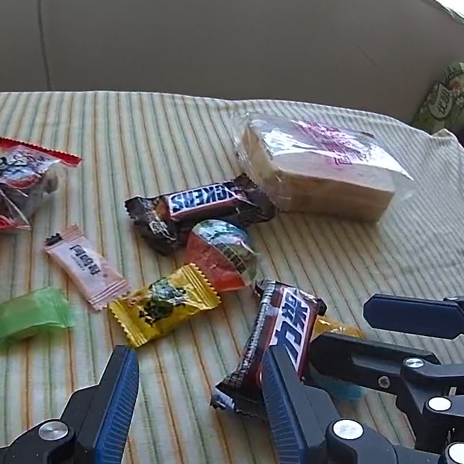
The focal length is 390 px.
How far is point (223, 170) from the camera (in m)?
0.269
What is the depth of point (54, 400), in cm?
14.0
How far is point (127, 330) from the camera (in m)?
0.165
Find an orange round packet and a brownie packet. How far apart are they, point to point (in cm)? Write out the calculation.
Orange round packet: at (223, 251), depth ≈ 19.4 cm
Brownie packet: at (15, 187), depth ≈ 17.5 cm
Gap across the image ≈ 10.6 cm
Depth gap = 19.4 - 17.5 = 1.9 cm
Distance = sqrt(gap across the image^2 + depth gap^2) = sqrt(10.6^2 + 1.9^2) = 10.8 cm
